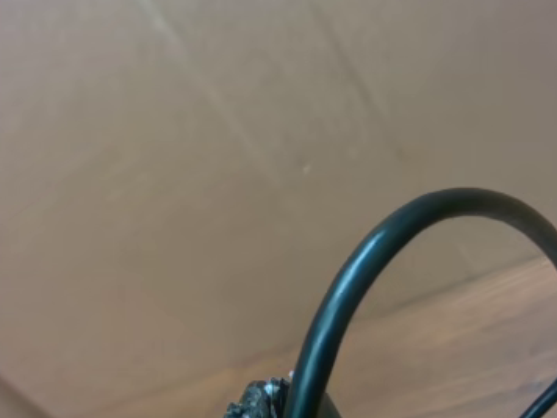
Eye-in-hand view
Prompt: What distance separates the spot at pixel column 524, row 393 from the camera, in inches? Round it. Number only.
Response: 17

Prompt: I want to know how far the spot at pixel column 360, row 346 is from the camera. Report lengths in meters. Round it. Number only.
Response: 0.62

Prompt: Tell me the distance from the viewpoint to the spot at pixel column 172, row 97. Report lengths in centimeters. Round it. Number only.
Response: 55

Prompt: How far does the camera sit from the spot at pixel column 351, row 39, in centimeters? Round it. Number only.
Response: 47

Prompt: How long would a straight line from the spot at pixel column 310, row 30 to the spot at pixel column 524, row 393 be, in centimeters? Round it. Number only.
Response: 38

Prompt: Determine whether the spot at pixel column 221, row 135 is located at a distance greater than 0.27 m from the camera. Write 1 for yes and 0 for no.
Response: 1

